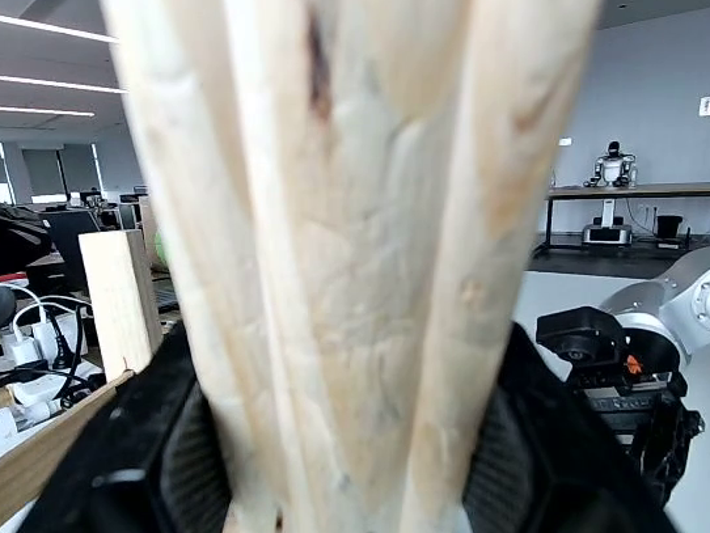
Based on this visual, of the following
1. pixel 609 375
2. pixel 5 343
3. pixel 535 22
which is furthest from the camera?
pixel 5 343

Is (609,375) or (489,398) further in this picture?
(609,375)

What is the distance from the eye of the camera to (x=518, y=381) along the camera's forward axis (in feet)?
0.196

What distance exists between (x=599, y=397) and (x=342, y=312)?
27.7 cm

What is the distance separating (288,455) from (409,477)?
20 millimetres

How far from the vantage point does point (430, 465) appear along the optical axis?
62 millimetres

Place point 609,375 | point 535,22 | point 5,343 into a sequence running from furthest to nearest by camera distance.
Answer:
1. point 5,343
2. point 609,375
3. point 535,22

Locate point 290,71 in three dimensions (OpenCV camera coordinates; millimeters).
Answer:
(-7, -22, 47)

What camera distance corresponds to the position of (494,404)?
0.059 meters

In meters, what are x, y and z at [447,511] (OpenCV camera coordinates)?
(0.016, 0.043, 0.067)

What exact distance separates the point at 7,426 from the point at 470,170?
1.928 ft

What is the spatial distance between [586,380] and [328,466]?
27.0 centimetres

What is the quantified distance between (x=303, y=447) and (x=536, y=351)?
41 mm

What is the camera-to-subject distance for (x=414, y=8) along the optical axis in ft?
0.150

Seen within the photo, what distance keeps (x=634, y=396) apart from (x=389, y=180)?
0.921 ft

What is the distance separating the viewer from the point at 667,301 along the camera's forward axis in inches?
11.51

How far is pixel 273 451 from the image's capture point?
0.062 m

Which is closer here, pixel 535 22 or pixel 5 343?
pixel 535 22

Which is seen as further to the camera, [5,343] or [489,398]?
[5,343]

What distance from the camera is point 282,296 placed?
5.4 cm

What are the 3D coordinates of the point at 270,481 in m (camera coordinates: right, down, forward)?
(-0.014, 0.036, 0.064)

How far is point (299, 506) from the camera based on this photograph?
0.065 m

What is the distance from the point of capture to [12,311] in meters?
0.611
